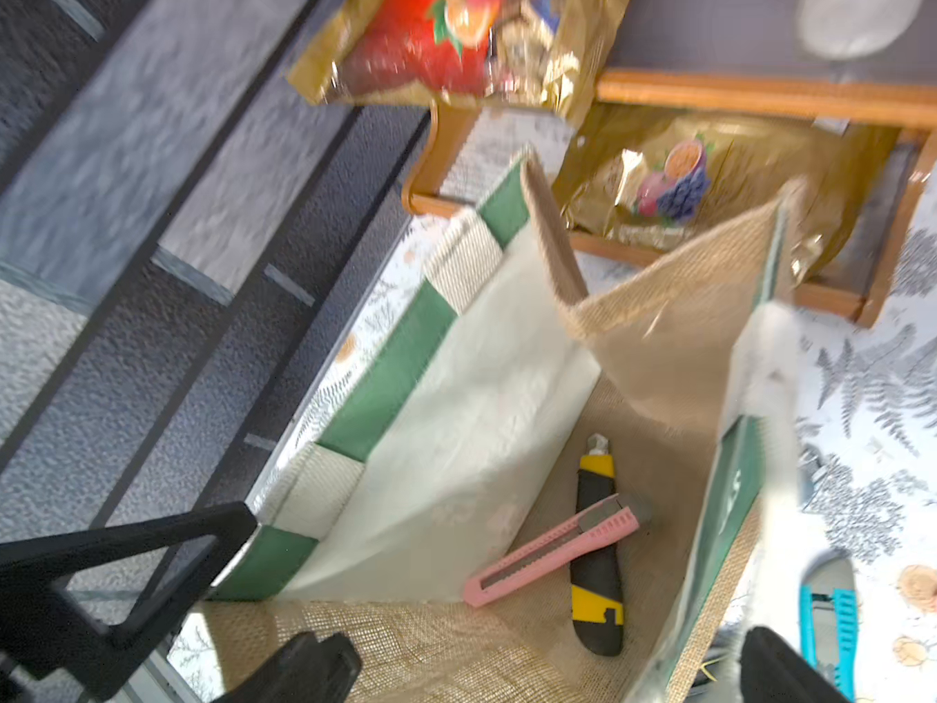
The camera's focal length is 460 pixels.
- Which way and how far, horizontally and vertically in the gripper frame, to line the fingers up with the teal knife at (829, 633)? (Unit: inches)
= right by 7.9 / down by 7.2
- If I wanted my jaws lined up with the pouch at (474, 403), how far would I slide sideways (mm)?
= left by 34
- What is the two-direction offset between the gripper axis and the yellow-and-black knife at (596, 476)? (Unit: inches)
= right by 2.2 / down by 5.5
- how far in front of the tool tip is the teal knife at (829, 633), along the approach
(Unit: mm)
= 148
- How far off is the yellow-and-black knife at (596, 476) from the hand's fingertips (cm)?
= 29.0
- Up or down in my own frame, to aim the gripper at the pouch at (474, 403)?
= down
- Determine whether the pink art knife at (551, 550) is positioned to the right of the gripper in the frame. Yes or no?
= Yes.
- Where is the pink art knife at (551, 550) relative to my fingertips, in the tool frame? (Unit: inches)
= right by 0.7 / down by 6.9 / forward by 8.2
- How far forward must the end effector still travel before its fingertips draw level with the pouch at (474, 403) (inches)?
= 7.5
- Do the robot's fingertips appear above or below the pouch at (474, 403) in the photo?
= Below.
